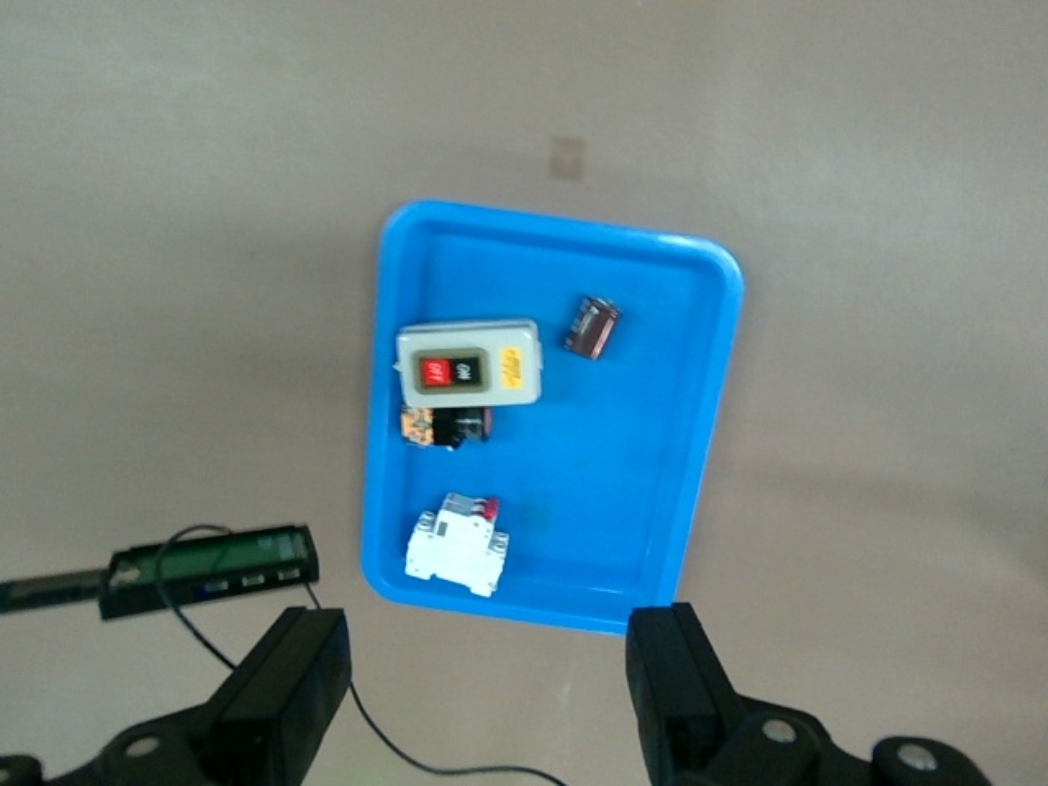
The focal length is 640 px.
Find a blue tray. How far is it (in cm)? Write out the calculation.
Location: (591, 467)
Edges: (513, 618), (568, 220)
Span in pixels = sqrt((568 - 513)**2 + (618 - 220)**2) = 402 px
Actual span ~ 32.8 cm
Depth = focal length * actual span / span in pixels = 640 * 32.8 / 402 = 52.2 cm
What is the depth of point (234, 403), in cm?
52.8
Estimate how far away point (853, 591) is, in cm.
55.0
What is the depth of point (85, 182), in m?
0.482
